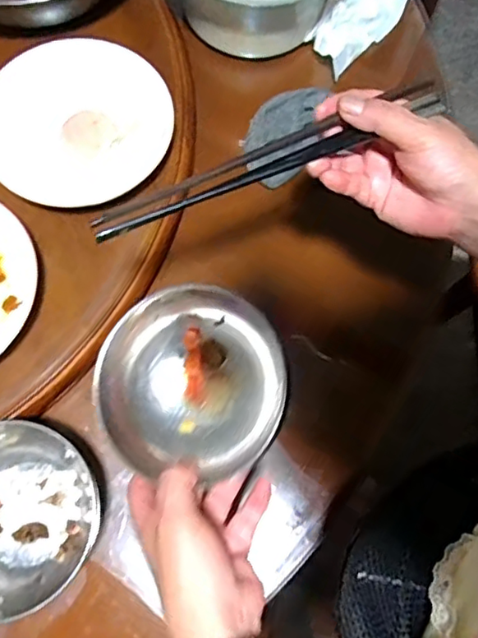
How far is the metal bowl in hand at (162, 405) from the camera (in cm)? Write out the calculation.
Edge pixels: (204, 285), (206, 486)
Real size ~ 13.4 cm
Size in pixels = sqrt((206 - 204)**2 + (486 - 285)**2) = 201 px
Focal length ~ 600 px
Depth = focal length * real size / size in pixels = 600 * 13.4 / 201 = 40.0 cm
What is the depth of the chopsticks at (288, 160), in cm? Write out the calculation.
Edge pixels: (96, 234), (443, 91)
Real size ~ 24.1 cm
Size in pixels = sqrt((443 - 96)**2 + (234 - 91)**2) = 375 px
Depth = focal length * real size / size in pixels = 600 * 24.1 / 375 = 38.6 cm
